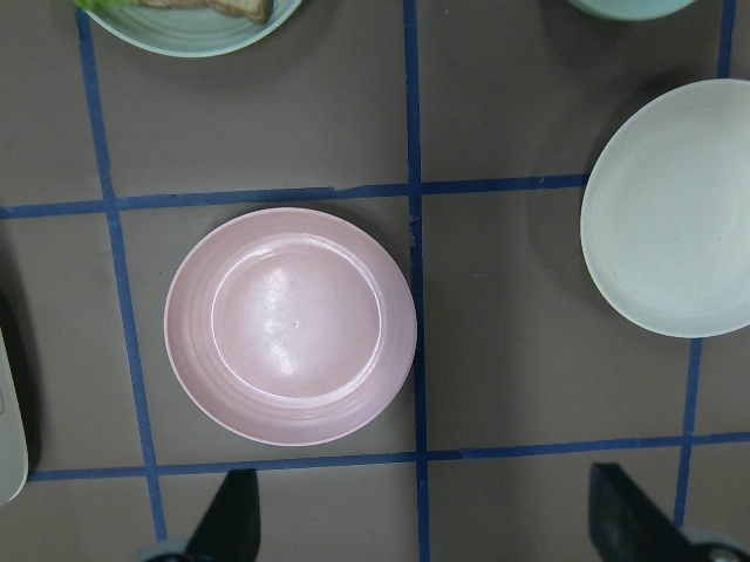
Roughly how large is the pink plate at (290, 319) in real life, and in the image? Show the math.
True span ≈ 20.9 cm
Opposite edges: (164, 327), (415, 327)
Span in pixels = 415 - 164 = 251 px
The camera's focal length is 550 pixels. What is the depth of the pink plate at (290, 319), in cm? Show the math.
Depth = focal length * true span / span in pixels = 550 * 20.9 / 251 = 45.8 cm
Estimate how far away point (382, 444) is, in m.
0.505
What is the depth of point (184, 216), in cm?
44.4
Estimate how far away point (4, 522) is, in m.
0.517
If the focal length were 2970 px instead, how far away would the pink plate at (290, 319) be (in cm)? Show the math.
Depth = focal length * true span / span in pixels = 2970 * 20.9 / 251 = 247.3 cm
